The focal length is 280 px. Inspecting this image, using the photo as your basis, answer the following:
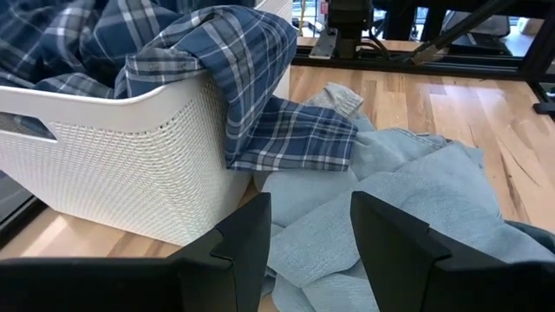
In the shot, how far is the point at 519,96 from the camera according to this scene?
0.551m

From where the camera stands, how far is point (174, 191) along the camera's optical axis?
24.8 cm

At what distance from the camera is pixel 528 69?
1.890 feet

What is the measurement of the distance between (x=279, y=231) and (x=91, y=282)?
0.227 metres

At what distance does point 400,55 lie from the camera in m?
0.672

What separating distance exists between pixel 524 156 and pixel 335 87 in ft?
1.020

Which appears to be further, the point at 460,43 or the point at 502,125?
the point at 460,43

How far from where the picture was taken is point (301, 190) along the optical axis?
10.79 inches

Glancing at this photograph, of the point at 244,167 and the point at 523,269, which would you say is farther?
the point at 244,167

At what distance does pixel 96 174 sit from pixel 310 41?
64.4 cm

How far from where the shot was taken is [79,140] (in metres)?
0.228

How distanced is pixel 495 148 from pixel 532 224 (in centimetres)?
14.3

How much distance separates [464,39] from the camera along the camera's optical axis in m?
0.723

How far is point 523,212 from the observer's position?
35.4 cm

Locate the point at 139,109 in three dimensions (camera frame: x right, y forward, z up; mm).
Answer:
(-91, 180, 31)

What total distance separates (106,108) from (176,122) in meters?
0.045

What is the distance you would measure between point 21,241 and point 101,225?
0.103 meters

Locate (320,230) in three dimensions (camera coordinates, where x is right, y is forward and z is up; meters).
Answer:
(0.034, 0.239, -0.062)

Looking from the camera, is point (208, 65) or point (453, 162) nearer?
point (208, 65)

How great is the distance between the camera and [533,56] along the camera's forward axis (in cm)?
56.0

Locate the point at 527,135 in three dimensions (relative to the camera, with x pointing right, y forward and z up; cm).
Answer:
(41.2, 46.2, 3.8)

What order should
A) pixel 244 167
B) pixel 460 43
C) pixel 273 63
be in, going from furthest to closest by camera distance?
pixel 460 43, pixel 244 167, pixel 273 63

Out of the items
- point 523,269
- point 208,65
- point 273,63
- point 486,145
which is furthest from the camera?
point 486,145
